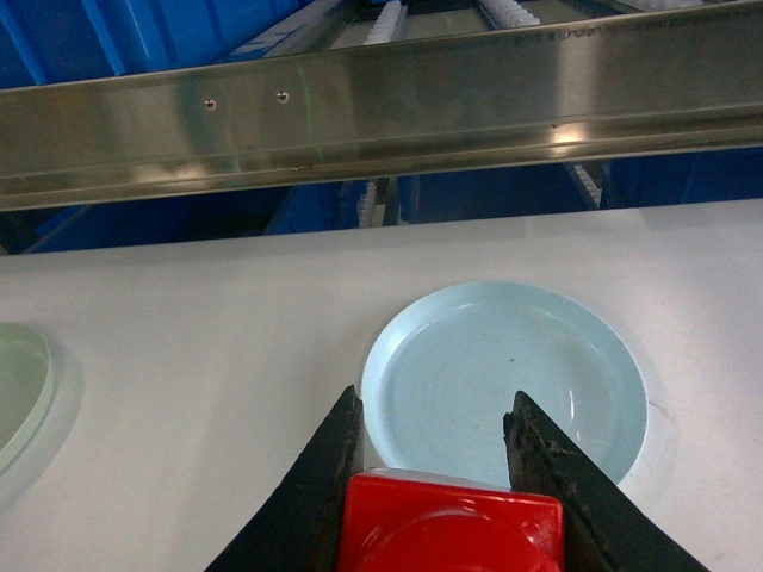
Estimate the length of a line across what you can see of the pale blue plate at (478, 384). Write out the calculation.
Actual size ≈ 18.6 cm
Endpoints: (361, 384), (641, 384)
Size in the image = 641 − 361 = 280 px
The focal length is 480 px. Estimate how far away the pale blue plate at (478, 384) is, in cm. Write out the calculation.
Distance from the camera = focal length × actual size / size in the image = 480 × 18.6 / 280 = 31.9 cm
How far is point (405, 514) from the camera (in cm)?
6.9
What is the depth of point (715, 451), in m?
0.288
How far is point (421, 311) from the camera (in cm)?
37.7
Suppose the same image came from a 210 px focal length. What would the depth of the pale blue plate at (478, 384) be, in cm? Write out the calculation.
Distance from the camera = focal length × actual size / size in the image = 210 × 18.6 / 280 = 14.0 cm
